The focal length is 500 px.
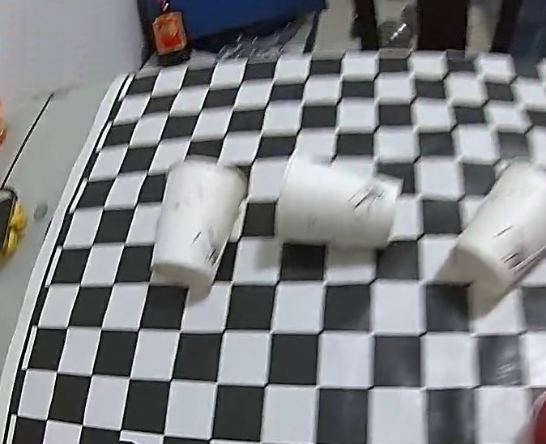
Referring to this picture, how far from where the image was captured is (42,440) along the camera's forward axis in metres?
0.375

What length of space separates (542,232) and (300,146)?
256 mm

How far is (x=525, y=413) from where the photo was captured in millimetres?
310

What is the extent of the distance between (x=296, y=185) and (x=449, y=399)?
199 mm

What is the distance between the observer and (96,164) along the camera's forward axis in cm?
56.2

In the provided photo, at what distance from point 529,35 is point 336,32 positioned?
2.298 ft

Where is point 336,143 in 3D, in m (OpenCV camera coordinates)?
(0.063, -0.080, 0.499)

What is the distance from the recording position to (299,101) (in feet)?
1.802

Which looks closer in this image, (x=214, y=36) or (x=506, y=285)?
(x=506, y=285)

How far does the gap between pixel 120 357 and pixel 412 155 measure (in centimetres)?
33.0

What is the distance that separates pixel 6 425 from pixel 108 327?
14.1 cm

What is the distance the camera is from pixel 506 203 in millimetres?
347

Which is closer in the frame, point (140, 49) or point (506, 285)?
point (506, 285)

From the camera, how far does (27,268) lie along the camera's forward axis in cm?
49.3

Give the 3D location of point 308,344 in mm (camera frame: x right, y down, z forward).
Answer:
(27, 95, 379)

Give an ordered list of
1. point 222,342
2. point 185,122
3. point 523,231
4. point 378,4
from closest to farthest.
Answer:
1. point 523,231
2. point 222,342
3. point 185,122
4. point 378,4

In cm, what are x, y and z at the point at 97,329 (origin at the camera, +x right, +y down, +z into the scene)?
(-16.2, 9.2, 42.8)

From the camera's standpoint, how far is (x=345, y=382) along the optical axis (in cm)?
35.5

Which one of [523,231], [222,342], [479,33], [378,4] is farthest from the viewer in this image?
[378,4]

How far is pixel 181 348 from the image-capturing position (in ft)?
1.314

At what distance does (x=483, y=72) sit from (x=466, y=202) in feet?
0.666

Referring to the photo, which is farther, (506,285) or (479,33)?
(479,33)

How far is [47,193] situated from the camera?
555 millimetres
